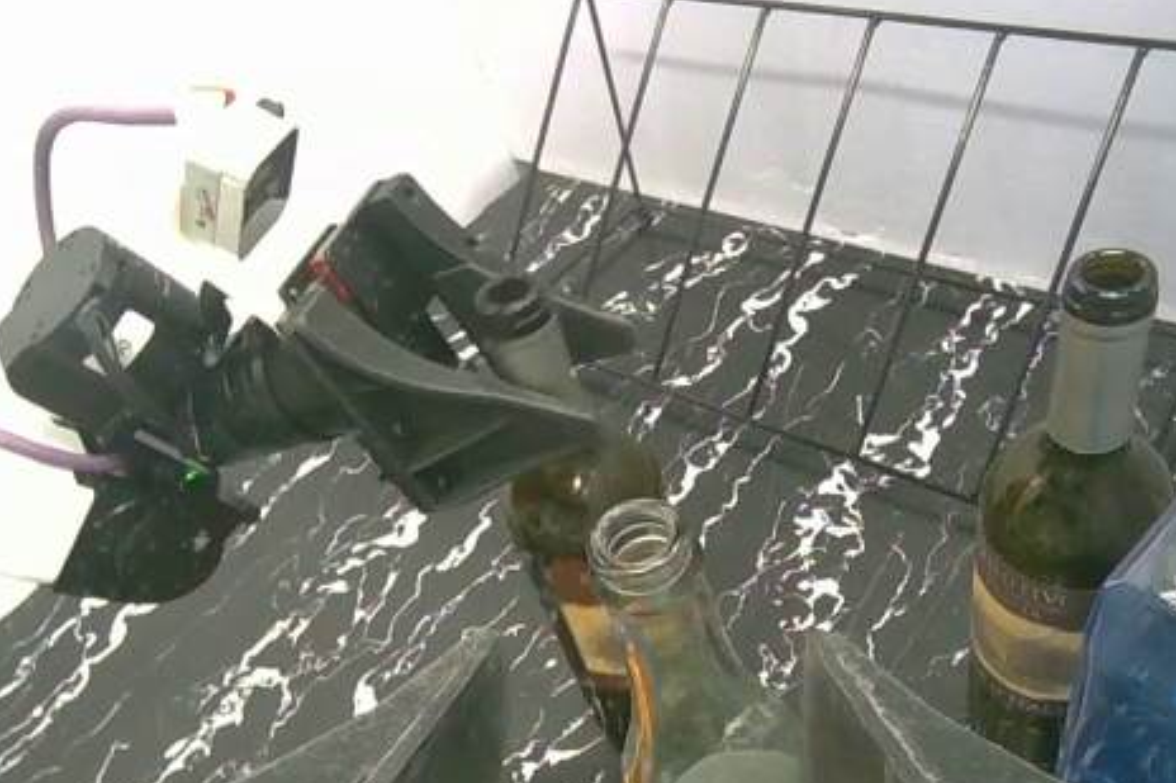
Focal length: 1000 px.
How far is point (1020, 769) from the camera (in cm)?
9.3
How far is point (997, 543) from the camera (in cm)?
39.4
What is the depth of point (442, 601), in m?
0.67
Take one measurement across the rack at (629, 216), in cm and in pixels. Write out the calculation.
Real size ≈ 31.2 cm
Edges: (878, 469), (924, 15)
Size in pixels = sqrt((924 - 878)^2 + (469 - 15)^2) = 456 px
